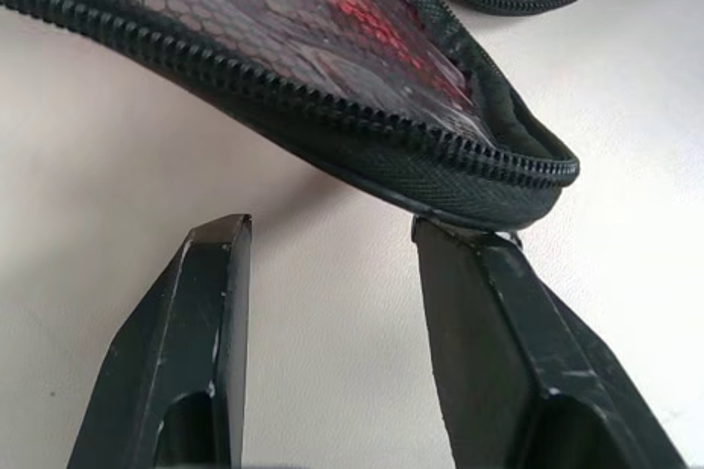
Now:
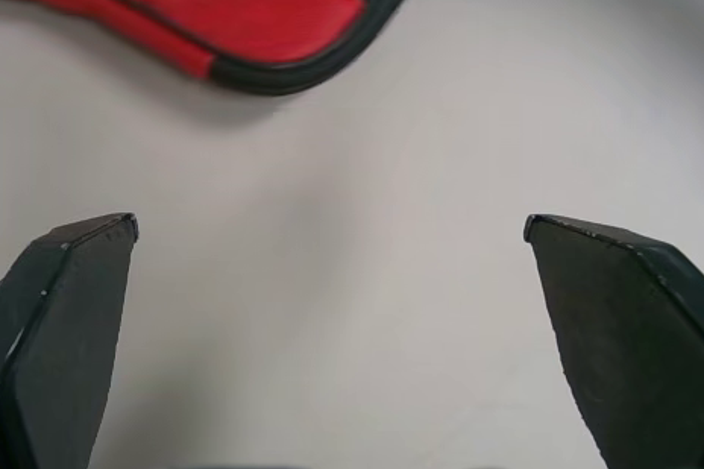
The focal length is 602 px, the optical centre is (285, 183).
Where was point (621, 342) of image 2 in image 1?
on the gripper
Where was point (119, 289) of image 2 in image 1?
on the gripper
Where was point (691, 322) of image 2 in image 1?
on the gripper
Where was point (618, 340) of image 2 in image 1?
on the gripper
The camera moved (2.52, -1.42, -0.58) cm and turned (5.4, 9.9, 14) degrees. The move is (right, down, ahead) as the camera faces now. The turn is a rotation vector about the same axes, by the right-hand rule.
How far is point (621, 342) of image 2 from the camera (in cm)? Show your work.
Match in image 1: it moves with the camera, so can't triangulate
Depth ≈ 7.6 cm
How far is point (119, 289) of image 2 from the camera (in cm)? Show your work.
Match in image 1: it moves with the camera, so can't triangulate
Depth ≈ 9.6 cm
